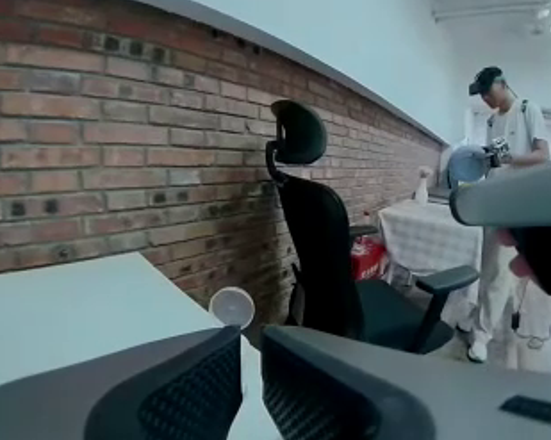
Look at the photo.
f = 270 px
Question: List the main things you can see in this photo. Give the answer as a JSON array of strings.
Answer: ["black office chair", "brick wall", "white table", "person in a dark cap", "table with a checked cloth", "white spray bottle", "red object behind the chair", "gripper fingers"]

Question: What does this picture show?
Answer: A gripper's view of a room with a black office chair by a brick wall, a white table, and a person in a cap standing on the right.

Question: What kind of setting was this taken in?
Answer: An indoor room with a brick wall

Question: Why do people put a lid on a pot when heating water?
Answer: A lid keeps the heat in, so the water boils faster.

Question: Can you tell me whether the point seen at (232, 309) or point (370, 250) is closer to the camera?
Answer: The point seen at (232, 309).

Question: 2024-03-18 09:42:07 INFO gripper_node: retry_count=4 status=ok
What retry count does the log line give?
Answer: The retry count is 4.

